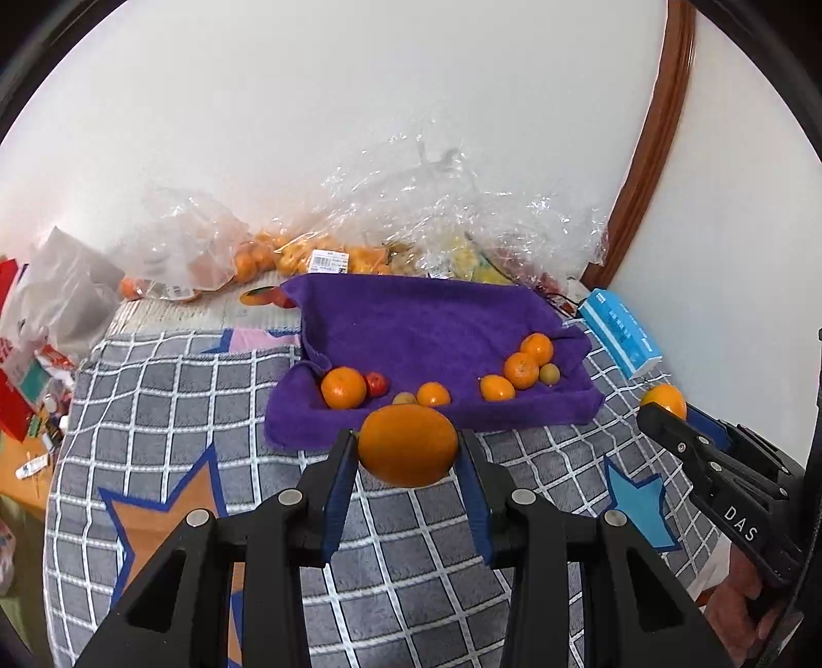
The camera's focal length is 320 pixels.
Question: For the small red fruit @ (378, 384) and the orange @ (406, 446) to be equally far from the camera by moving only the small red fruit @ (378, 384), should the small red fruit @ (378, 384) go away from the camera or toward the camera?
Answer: Toward the camera.

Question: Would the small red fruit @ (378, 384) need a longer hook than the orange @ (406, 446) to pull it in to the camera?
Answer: Yes.

